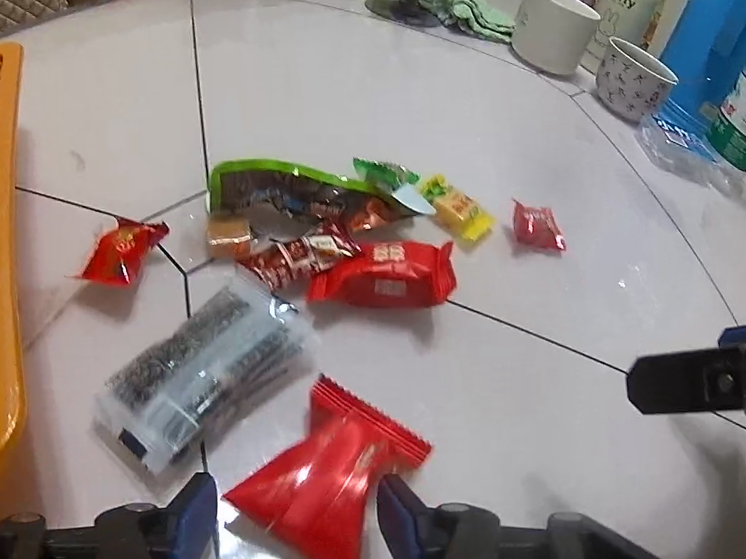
If fog creeps into the image from the top edge, which of the red sweet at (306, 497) or the red candy at (415, 275) is swallowed first?
The red candy.

Calling sorted(objects, key=lambda o: o.y) on pixel coordinates with y pointing down, which is first, the red candy at (415, 275) or the red sweet?
The red candy.

